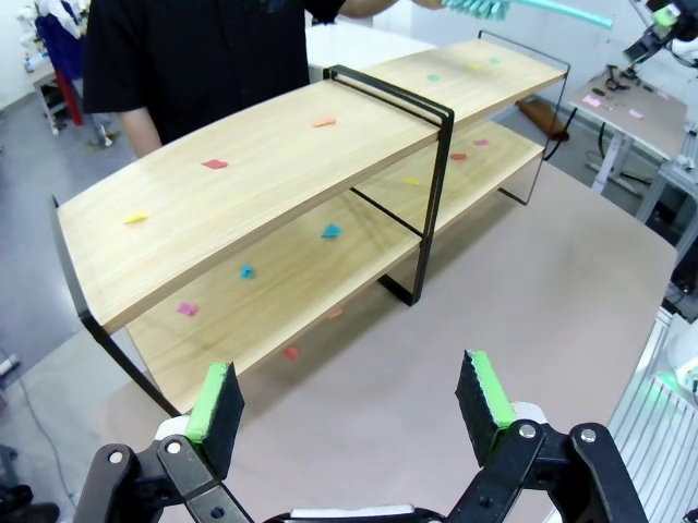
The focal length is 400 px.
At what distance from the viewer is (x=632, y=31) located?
2.066 m

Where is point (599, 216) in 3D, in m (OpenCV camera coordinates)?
(0.616, -0.126, 0.833)

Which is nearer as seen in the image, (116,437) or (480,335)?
(116,437)

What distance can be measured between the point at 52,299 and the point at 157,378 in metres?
1.882

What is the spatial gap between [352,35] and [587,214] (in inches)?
54.95

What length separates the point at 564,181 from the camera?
91.7cm

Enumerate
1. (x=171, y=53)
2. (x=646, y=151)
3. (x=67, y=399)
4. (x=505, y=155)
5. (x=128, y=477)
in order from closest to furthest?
1. (x=128, y=477)
2. (x=171, y=53)
3. (x=505, y=155)
4. (x=67, y=399)
5. (x=646, y=151)

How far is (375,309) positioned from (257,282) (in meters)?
0.239

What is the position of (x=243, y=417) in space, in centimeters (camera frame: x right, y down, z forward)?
(-15.6, 22.3, 54.4)

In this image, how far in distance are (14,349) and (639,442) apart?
2.486 meters

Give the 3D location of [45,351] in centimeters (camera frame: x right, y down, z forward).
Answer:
(-148.2, 41.1, 149.7)

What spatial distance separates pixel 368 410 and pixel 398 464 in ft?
0.309

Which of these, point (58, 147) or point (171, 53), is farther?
point (58, 147)

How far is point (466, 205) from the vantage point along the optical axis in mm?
611

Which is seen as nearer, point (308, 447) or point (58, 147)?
point (308, 447)

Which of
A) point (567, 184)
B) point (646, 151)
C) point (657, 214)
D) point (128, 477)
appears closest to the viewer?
point (128, 477)

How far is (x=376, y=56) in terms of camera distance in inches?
57.28

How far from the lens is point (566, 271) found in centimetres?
72.0

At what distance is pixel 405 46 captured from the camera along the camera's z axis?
155.6cm

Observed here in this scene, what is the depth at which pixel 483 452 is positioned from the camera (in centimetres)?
10.5

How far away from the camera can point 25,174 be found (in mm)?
2549

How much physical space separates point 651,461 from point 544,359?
1.260ft

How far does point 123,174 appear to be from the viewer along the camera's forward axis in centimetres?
37.1
